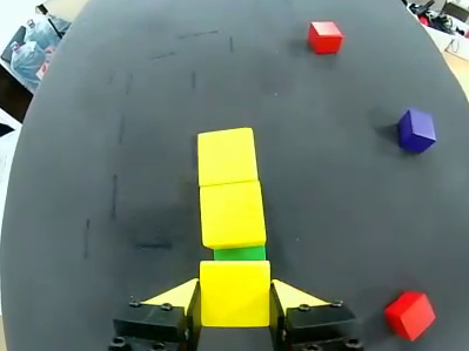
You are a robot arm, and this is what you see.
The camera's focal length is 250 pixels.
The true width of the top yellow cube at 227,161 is three centimetres.
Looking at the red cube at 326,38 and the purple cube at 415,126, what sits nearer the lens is the purple cube.
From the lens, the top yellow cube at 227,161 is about thirteen centimetres away.
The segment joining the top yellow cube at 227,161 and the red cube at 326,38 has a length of twenty-two centimetres.
